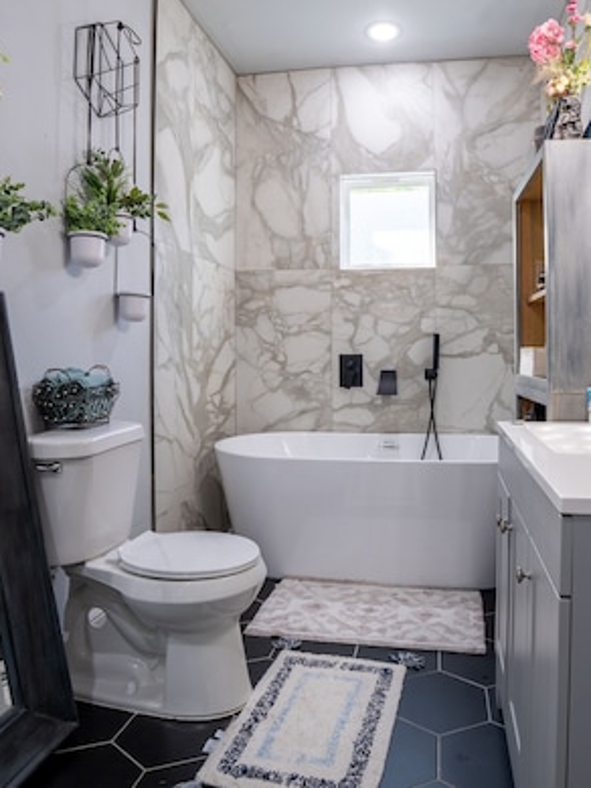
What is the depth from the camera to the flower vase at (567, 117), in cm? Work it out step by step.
Opposite edges: (565, 96), (565, 139)
Actual size across the line of sight ≈ 15.4 cm
Size in pixels = 139 - 96 = 43 px
Focal length ≈ 570 px
Depth = focal length · actual size / size in pixels = 570 · 15.4 / 43 = 204.1 cm
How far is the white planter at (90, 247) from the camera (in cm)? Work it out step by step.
Opposite edges: (68, 249), (106, 249)
Actual size across the line of sight ≈ 13.3 cm
Size in pixels = 106 - 68 = 38 px
Depth = focal length · actual size / size in pixels = 570 · 13.3 / 38 = 199.5 cm
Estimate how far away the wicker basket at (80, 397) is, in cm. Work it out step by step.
Opposite edges: (31, 396), (118, 396)
Actual size across the line of sight ≈ 28.1 cm
Size in pixels = 118 - 31 = 87 px
Depth = focal length · actual size / size in pixels = 570 · 28.1 / 87 = 184.1 cm
